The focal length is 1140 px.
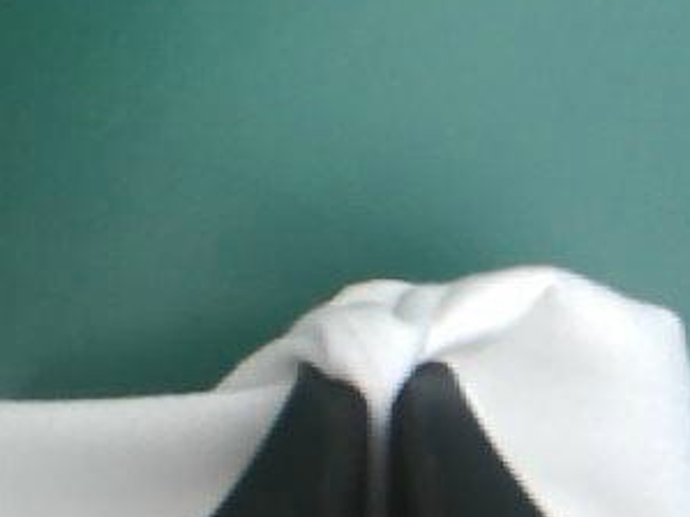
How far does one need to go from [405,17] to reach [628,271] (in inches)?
2.07

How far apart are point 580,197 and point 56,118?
82mm

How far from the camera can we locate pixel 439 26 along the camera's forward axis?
17.6cm

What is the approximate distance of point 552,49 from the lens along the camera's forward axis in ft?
0.578

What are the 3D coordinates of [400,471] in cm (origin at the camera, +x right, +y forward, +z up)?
(0.5, 9.9, -1.8)

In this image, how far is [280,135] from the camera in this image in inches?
6.94

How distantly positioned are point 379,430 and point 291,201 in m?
0.075

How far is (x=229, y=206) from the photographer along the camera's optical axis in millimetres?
176

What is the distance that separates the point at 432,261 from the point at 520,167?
0.020 m

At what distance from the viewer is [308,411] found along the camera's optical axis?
10.6 centimetres

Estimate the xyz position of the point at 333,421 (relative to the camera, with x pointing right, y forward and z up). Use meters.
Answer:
(-0.001, 0.104, -0.014)

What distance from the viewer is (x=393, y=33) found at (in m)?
0.176

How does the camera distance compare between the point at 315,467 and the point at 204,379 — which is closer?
the point at 315,467

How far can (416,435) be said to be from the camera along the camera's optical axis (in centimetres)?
10.2

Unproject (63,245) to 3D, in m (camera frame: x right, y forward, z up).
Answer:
(-0.043, 0.177, 0.002)

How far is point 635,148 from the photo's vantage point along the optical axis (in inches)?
6.93

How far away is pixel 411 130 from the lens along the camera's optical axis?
176mm

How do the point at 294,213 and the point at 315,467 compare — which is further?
the point at 294,213
